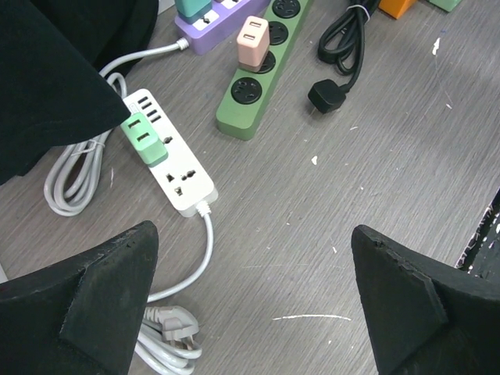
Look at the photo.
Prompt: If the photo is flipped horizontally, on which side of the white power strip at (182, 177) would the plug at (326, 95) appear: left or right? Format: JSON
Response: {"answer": "left"}

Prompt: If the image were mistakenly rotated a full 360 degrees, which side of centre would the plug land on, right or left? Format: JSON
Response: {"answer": "right"}

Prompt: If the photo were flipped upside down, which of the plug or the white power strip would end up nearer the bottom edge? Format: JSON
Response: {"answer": "the plug"}

